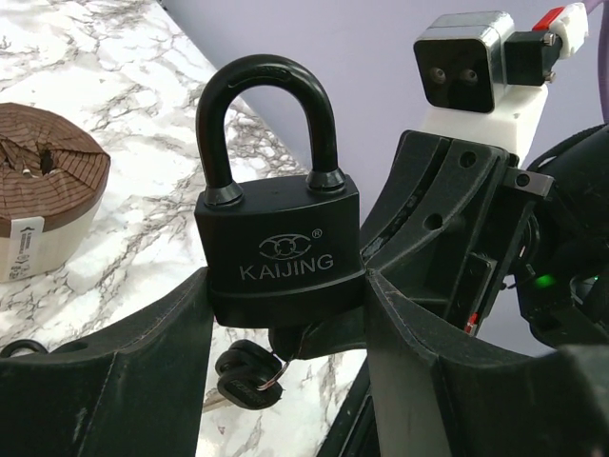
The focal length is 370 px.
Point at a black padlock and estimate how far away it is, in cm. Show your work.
Pixel: (280, 237)
Opposite edges: (264, 54), (287, 325)
Span in pixels = √((287 - 264)² + (325 - 54)²) = 272 px
Real span ≈ 8.6 cm
Depth = focal length × real span / span in pixels = 370 × 8.6 / 272 = 11.7 cm
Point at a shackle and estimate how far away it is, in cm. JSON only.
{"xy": [257, 70], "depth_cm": 10.0}
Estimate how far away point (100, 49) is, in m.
0.530
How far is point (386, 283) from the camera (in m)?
0.126
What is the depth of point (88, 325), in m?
0.353
